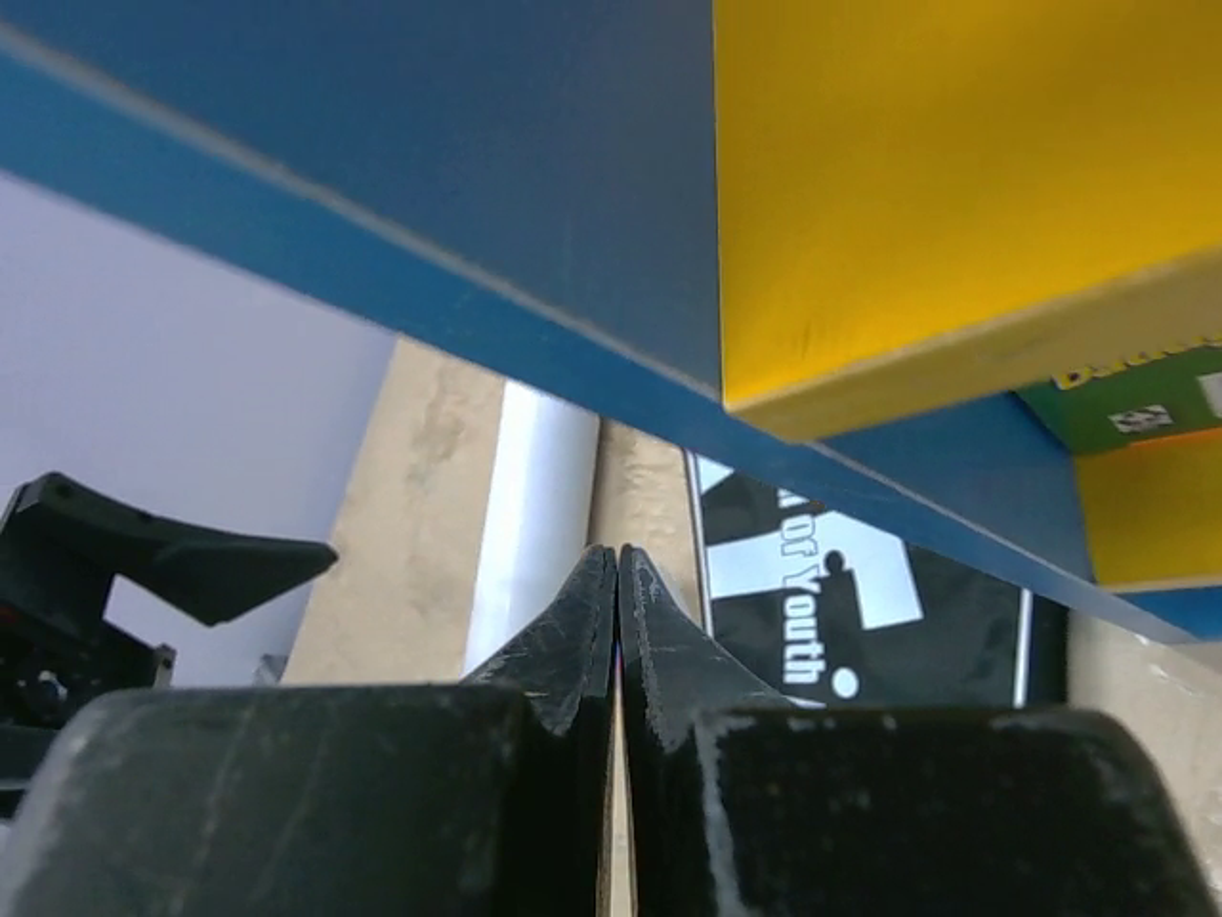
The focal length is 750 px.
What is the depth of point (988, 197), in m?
0.060
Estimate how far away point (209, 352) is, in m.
0.684
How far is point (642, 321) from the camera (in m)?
0.066
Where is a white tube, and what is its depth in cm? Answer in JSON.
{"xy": [537, 524], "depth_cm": 44.4}
